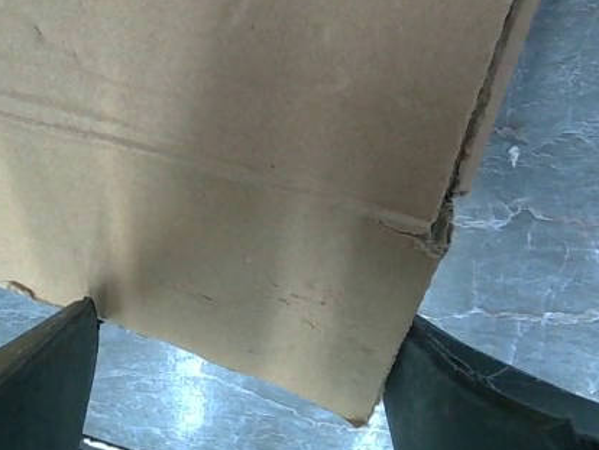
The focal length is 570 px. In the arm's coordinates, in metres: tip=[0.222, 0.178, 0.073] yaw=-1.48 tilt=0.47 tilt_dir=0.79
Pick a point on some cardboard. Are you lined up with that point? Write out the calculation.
Cardboard: pixel (203, 117)
Spot straight below the gripper: (233, 314)
Offset right in the picture ≈ -0.005 m
Offset up in the picture ≈ 0.054 m
Picture right, in the arm's axes = (cos(yaw), sin(yaw)) = (cos(-1.48), sin(-1.48)) = (0.091, -0.996)
Picture up, in the arm's axes = (-sin(yaw), cos(yaw)) = (0.996, 0.091)
Move = offset right × picture right + offset up × picture up = -0.005 × (0.091, -0.996) + 0.054 × (0.996, 0.091) = (0.053, 0.010) m
New position = tip + move = (0.222, 0.178) + (0.053, 0.010) = (0.275, 0.188) m
Length of the move = √(0.053² + 0.010²) = 0.054 m
Lined up (within 0.02 m)? 0.054 ≥ 0.02, so no
